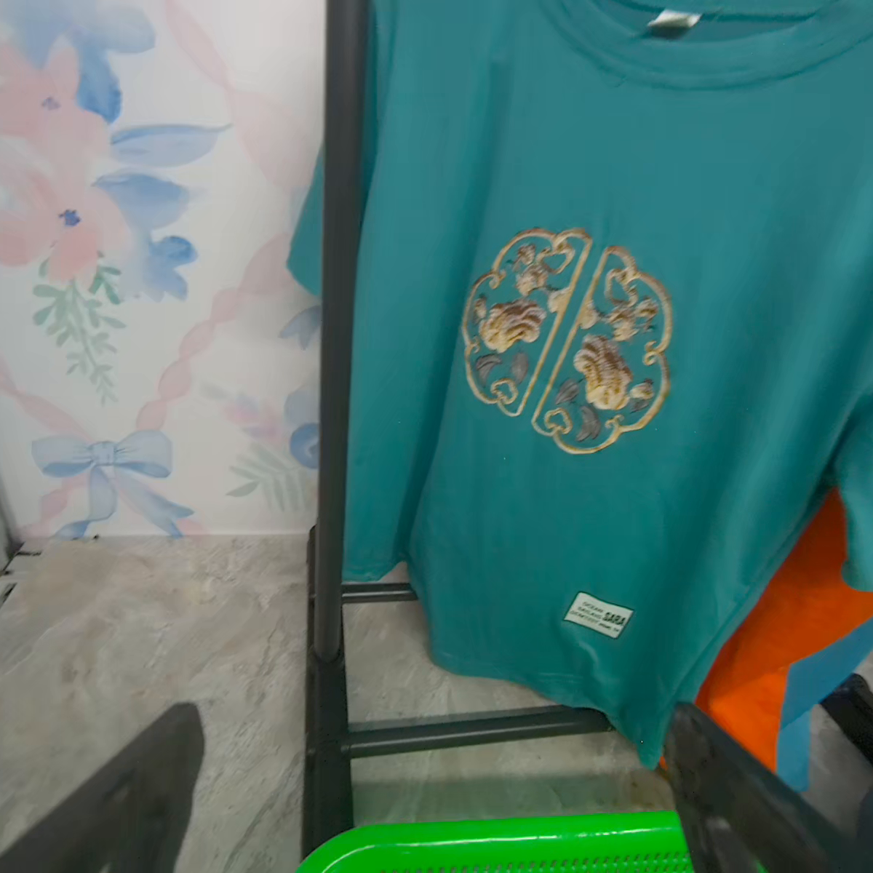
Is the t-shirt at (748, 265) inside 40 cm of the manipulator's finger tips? Yes.
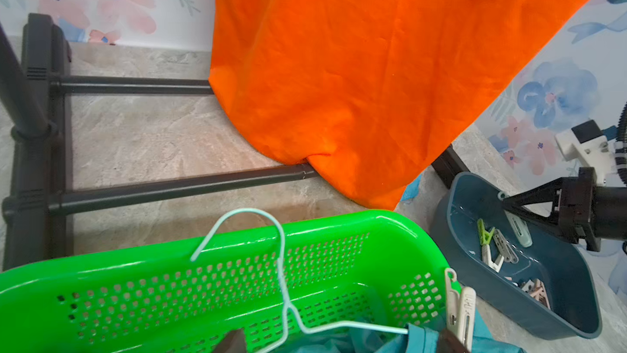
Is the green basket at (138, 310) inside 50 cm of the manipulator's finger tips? Yes.
